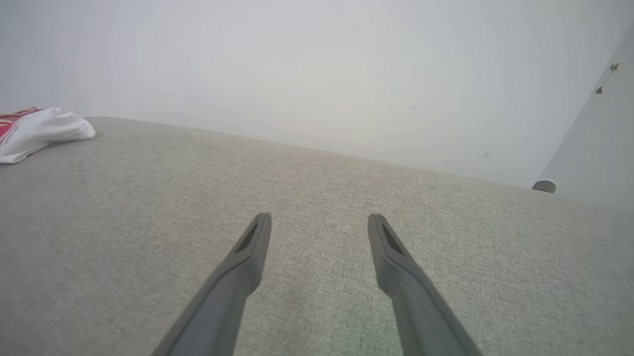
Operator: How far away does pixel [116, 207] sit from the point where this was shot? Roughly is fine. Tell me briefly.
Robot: Pixel [116, 207] is at a depth of 22 cm.
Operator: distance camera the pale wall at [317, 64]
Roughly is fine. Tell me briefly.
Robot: From where the picture was taken, the pale wall at [317, 64] is about 45 cm away.
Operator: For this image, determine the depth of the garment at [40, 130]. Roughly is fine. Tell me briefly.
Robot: The distance from the camera to the garment at [40, 130] is 31 cm.
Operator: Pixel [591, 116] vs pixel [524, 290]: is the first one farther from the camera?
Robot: yes
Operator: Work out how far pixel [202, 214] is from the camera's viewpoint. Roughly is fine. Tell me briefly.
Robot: From where the picture was taken, pixel [202, 214] is about 21 cm away.
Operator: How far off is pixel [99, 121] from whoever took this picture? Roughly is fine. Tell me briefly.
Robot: Seen from the camera, pixel [99, 121] lies at a depth of 42 cm.
